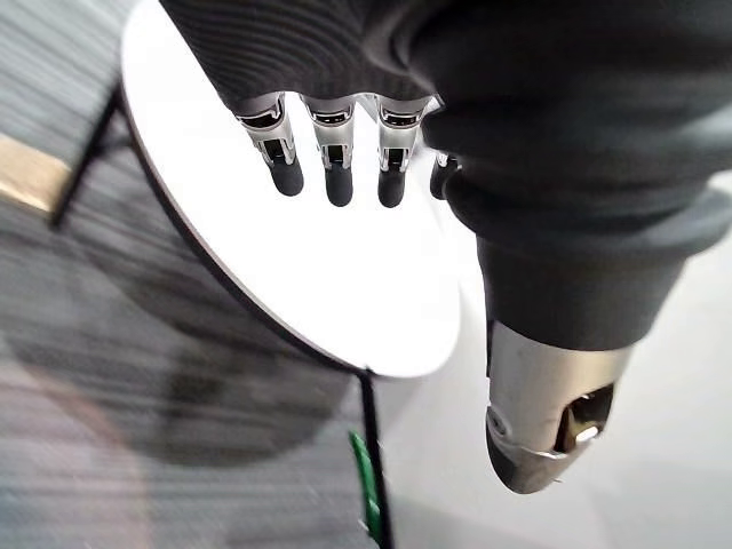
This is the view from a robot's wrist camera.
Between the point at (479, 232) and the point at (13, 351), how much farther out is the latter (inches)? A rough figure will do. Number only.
16

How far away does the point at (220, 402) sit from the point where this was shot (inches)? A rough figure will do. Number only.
26

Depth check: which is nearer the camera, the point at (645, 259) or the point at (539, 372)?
point at (645, 259)

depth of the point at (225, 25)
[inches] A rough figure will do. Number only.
3

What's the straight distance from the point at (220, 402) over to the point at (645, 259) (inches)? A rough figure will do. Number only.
28

